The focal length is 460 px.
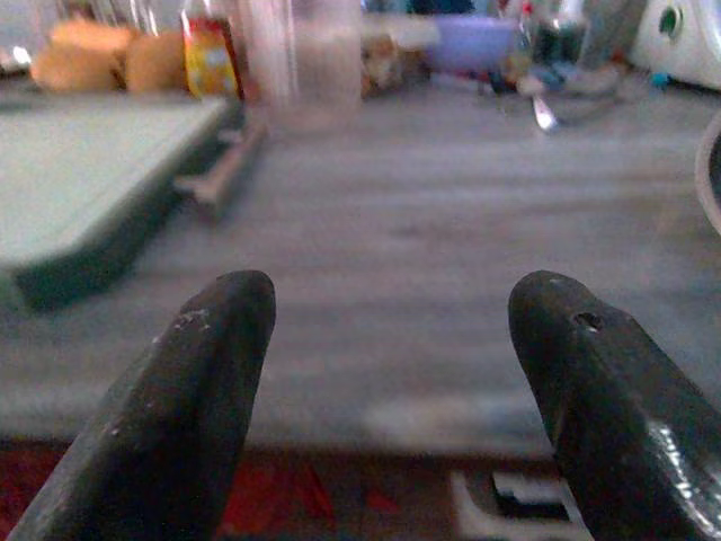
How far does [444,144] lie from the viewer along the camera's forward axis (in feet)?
1.130

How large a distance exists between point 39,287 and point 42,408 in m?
0.052

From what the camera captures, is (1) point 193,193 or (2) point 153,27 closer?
(1) point 193,193

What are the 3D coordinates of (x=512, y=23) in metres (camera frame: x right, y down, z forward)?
(0.164, -0.277, 0.511)

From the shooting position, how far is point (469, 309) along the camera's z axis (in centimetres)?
17.8

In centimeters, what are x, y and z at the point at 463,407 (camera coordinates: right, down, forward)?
(3.0, 4.1, 13.9)

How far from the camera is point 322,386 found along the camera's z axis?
5.72 inches

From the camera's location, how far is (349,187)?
27.7 cm

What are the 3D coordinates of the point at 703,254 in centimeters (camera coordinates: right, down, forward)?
(15.4, -0.8, 20.8)

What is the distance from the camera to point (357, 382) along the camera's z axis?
0.146 m

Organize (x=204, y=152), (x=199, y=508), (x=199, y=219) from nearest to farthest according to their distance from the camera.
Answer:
(x=199, y=508), (x=199, y=219), (x=204, y=152)

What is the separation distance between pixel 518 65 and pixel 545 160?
10.39 inches

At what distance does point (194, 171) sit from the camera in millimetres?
279

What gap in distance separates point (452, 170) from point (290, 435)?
213 mm

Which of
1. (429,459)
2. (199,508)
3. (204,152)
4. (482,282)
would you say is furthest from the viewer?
(204,152)

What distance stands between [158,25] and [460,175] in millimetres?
345

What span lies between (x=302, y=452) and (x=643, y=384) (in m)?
0.103

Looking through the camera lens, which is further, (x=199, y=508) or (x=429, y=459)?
(x=429, y=459)

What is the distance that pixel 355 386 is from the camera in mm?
145

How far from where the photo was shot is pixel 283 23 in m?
0.360

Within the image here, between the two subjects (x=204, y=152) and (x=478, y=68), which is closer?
(x=204, y=152)

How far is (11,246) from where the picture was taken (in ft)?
0.596

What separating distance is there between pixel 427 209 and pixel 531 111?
0.767 feet
